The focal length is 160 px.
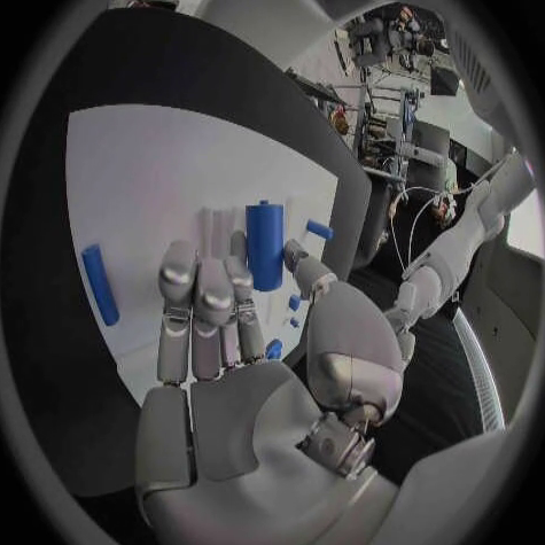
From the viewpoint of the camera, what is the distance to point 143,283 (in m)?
0.103

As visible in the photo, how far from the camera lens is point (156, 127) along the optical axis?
0.238 feet

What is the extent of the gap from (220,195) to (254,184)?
0.040 m

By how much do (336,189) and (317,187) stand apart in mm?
96

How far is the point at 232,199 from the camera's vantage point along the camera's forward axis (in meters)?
0.141

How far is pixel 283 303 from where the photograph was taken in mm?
284

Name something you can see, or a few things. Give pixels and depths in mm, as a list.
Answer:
- raised white slot block (216, 233): 141 mm

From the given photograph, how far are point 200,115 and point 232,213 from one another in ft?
0.264

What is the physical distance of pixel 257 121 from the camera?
0.131 meters

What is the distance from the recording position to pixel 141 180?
0.260ft

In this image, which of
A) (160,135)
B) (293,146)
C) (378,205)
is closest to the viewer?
(160,135)

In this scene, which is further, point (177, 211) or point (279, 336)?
point (279, 336)

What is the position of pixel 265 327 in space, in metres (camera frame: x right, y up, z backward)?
(-0.012, -0.079, -0.269)

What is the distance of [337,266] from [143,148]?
0.515 metres

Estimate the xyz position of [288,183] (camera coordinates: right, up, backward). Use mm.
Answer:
(21, 94, -188)

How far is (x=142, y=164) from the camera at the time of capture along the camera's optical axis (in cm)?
7.6

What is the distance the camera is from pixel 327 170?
254 millimetres

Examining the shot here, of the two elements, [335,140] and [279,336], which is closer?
[335,140]
